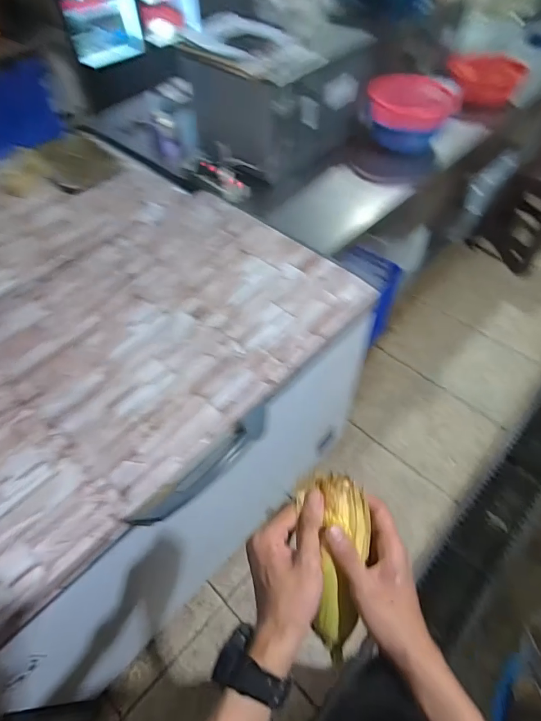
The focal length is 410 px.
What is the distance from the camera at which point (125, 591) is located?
0.85 meters

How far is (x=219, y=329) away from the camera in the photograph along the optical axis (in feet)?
2.96

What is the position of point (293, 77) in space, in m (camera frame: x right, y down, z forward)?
(0.061, -0.740, 1.075)

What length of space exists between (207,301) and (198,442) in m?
0.35

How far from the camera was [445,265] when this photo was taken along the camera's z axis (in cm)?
207.0

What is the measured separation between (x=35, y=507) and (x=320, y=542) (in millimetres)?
543

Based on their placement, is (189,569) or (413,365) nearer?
(189,569)

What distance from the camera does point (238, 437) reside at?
0.81m

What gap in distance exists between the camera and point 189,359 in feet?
2.77

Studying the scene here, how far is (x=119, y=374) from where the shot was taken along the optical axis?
2.698 ft

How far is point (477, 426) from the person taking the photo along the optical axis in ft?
5.13

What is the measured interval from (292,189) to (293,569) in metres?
1.15

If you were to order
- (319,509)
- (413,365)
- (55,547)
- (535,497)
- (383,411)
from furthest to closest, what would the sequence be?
1. (413,365)
2. (383,411)
3. (535,497)
4. (55,547)
5. (319,509)

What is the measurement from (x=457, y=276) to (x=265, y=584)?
6.630 feet

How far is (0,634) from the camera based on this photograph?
0.60 m

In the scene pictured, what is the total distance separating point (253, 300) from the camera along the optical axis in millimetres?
944

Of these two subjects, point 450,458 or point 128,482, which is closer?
point 128,482

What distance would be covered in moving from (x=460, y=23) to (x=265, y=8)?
3.055 ft

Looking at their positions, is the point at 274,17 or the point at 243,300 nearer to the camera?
the point at 243,300

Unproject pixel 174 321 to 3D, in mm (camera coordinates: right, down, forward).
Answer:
(-214, -86, 913)

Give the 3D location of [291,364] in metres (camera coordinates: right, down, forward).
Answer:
(0.043, 0.009, 0.845)

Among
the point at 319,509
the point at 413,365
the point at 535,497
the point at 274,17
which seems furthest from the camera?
the point at 413,365

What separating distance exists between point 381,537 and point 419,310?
1.70 metres
